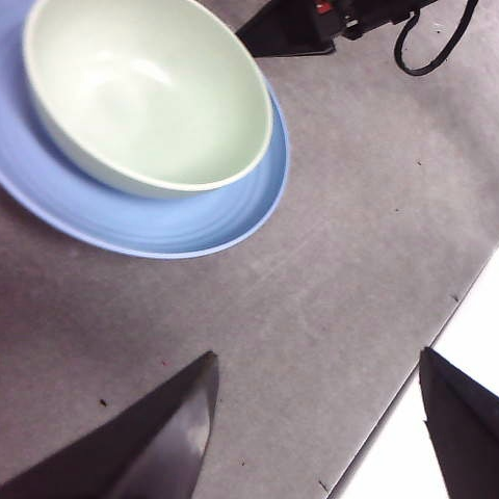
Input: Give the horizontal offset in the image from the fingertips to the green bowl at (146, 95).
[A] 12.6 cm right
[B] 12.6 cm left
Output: [B] 12.6 cm left
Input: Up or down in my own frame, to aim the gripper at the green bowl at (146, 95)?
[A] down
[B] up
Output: [B] up
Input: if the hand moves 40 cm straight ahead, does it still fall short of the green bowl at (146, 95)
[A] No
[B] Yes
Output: [A] No
